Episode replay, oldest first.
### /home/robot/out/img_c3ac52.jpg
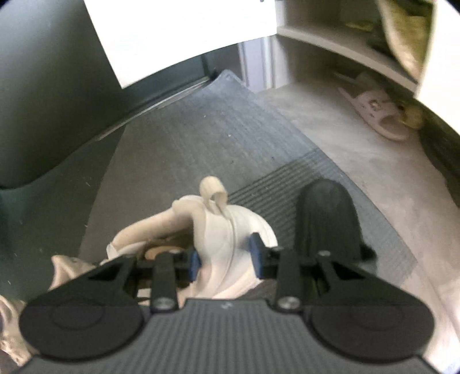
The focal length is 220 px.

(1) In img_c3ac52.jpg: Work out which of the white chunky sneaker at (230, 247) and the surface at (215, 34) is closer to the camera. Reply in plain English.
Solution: Looks like the white chunky sneaker at (230, 247).
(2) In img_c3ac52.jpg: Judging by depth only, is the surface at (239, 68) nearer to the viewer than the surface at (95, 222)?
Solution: No
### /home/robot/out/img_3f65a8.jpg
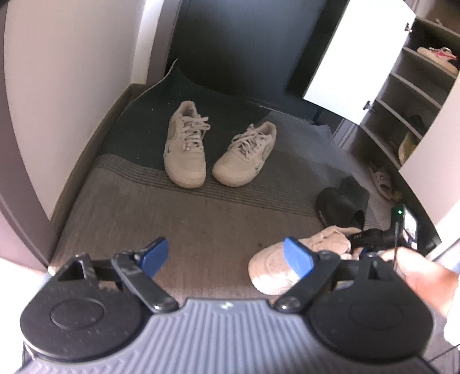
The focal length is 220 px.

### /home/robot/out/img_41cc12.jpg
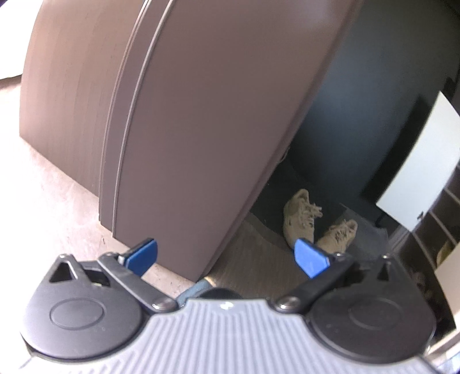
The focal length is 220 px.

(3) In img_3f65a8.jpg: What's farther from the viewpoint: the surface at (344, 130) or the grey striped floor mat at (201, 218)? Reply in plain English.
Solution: The surface at (344, 130) is deeper.
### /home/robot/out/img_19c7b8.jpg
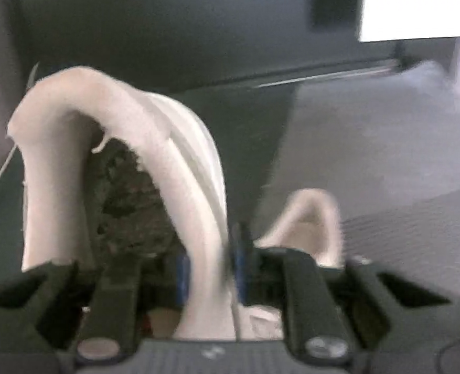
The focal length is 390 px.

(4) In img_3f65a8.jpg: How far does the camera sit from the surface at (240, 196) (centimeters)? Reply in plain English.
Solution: Looks like 54.8 centimeters.
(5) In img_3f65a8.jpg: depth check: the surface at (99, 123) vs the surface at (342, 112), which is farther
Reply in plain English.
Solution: the surface at (342, 112)
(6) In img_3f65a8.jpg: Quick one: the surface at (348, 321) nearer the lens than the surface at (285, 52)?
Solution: Yes
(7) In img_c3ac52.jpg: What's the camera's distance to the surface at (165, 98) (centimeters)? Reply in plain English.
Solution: The surface at (165, 98) sits about 60.3 centimeters away.
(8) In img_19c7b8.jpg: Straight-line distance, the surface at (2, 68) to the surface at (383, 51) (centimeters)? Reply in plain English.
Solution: Roughly 82.4 centimeters.
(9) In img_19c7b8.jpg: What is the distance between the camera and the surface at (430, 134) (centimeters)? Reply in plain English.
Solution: Roughly 71.0 centimeters from the viewpoint.
